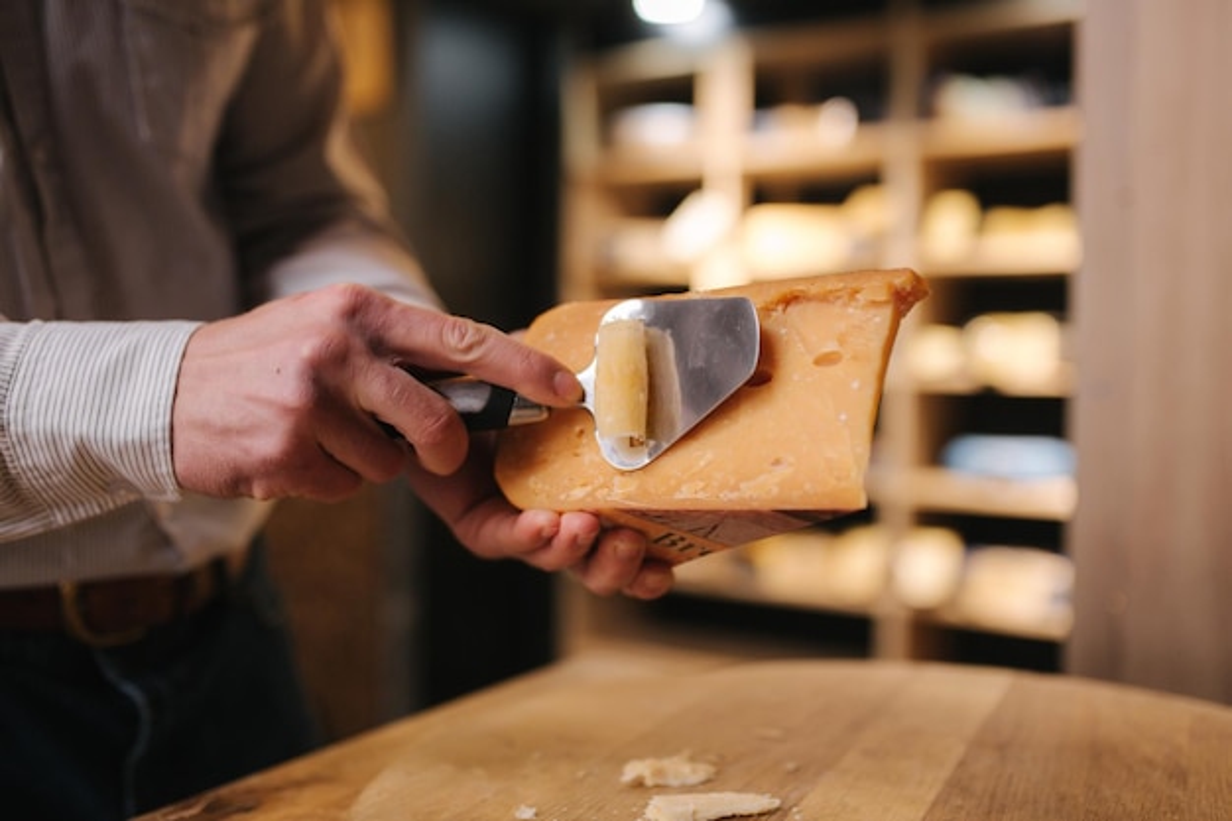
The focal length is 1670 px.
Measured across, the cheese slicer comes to 63mm.
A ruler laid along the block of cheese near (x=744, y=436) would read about 187mm.
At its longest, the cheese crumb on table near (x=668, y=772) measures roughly 40mm.
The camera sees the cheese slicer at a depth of 686mm.
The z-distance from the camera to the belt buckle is 786mm.
